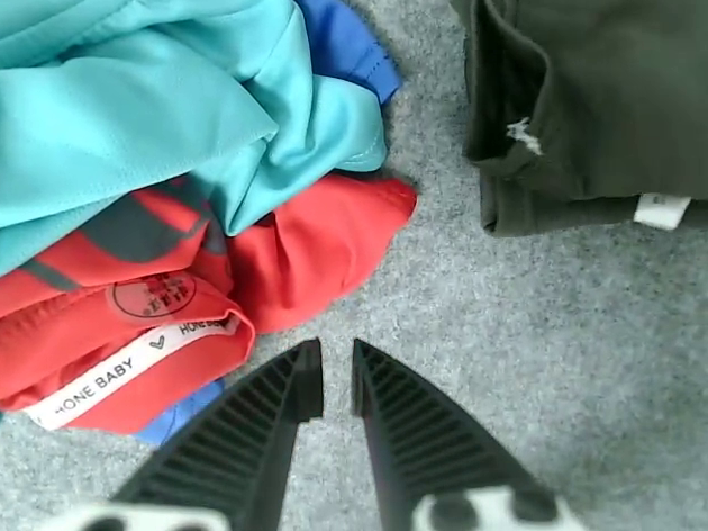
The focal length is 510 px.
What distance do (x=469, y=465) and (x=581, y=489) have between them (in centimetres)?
20.4

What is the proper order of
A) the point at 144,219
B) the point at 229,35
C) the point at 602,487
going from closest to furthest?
the point at 144,219, the point at 229,35, the point at 602,487

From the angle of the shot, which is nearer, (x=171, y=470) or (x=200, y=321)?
(x=171, y=470)

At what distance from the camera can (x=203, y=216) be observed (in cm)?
17.9

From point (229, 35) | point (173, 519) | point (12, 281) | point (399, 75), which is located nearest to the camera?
point (173, 519)

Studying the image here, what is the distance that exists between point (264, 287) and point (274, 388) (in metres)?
0.102

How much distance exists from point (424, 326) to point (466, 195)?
0.210ft

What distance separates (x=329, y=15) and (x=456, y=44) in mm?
55

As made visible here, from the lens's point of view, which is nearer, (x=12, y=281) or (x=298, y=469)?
(x=12, y=281)

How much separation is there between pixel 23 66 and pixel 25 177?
0.041 m

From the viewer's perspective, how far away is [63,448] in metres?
0.267

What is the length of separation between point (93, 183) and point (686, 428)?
272 millimetres

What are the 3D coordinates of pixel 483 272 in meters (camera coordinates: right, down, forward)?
(0.060, 0.003, 0.233)

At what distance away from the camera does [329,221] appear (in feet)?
0.699

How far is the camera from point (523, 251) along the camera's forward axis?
0.230 metres

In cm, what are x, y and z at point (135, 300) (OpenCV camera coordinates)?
(-7.1, 1.1, 16.4)

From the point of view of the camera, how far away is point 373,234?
8.39 inches

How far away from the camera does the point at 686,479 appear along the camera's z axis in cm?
24.8

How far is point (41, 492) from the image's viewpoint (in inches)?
10.74

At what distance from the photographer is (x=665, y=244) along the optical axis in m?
0.226

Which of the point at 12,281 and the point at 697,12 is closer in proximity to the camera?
the point at 12,281

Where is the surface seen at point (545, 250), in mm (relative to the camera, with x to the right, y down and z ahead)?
(86, -7, 229)

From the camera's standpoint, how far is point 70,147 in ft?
0.463
